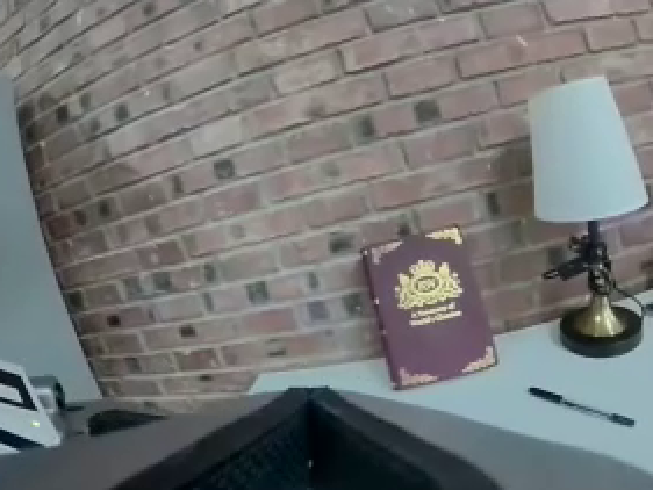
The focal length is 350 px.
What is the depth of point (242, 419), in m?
0.085
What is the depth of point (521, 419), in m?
0.352
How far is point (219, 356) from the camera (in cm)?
67.2
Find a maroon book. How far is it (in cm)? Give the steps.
Pixel: (431, 312)
Edge pixels: (413, 238), (446, 376)
Apparent size = sqrt((446 - 413)^2 + (376 - 238)^2) = 142 px
Actual size: about 21.0 cm
Depth = focal length * actual size / apparent size = 350 * 21.0 / 142 = 51.8 cm
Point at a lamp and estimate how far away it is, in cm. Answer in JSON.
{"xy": [586, 173], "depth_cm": 36.5}
